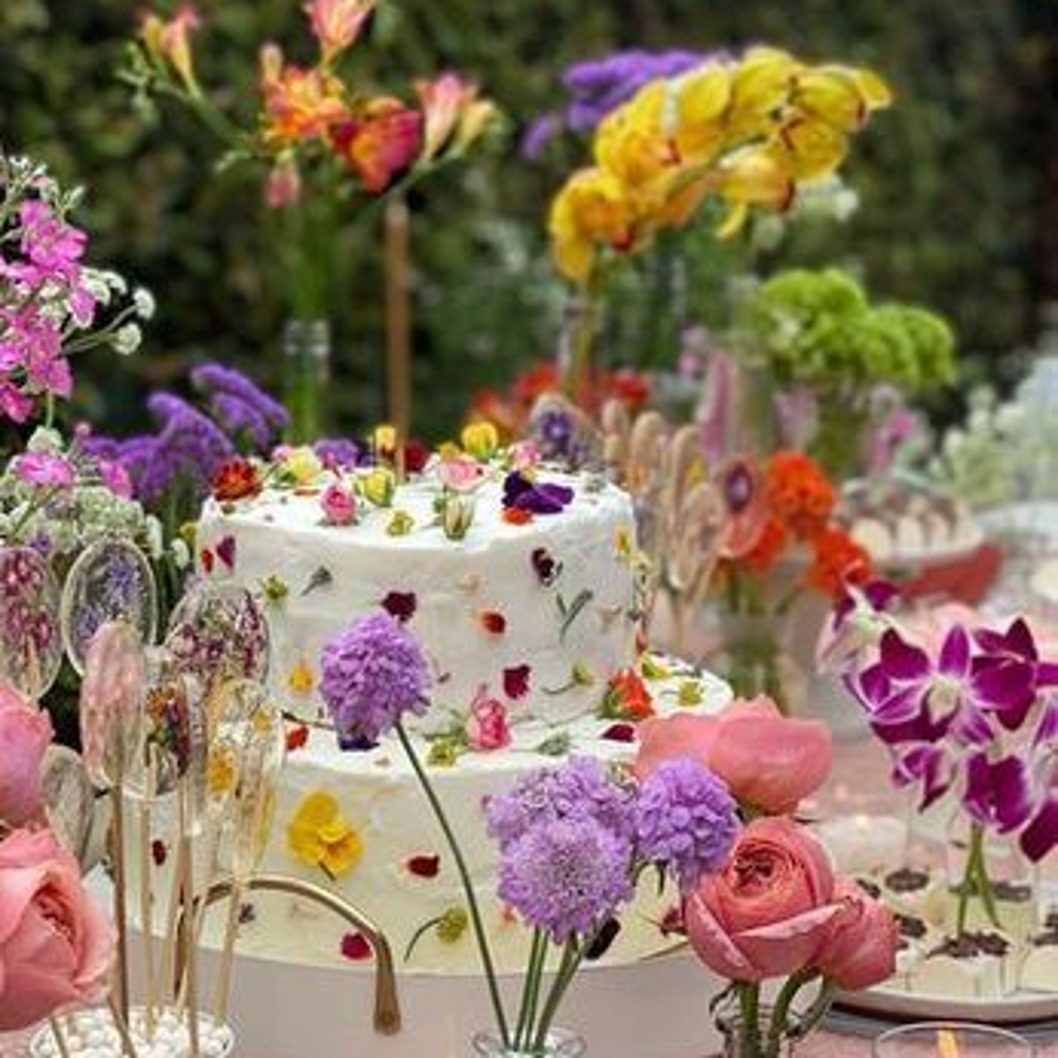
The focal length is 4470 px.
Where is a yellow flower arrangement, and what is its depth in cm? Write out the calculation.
Location: (707, 151)
Edges: (551, 224), (876, 74)
Apparent size = √((876 - 551)² + (224 - 74)²) = 358 px
Actual size ≈ 19.9 cm
Distance = focal length × actual size / apparent size = 4470 × 19.9 / 358 = 248.5 cm
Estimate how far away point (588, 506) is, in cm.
197.8
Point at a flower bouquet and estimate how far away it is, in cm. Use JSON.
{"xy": [567, 924], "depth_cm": 149.1}
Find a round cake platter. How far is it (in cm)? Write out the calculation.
Location: (457, 1016)
Edges: (206, 992), (707, 1016)
Apparent size = √((707 - 206)² + (1016 - 992)²) = 502 px
Actual size ≈ 20.8 cm
Distance = focal length × actual size / apparent size = 4470 × 20.8 / 502 = 185.2 cm
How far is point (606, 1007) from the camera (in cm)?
184.9
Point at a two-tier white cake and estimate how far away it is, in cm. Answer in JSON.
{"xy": [484, 726], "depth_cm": 191.3}
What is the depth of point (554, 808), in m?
1.499
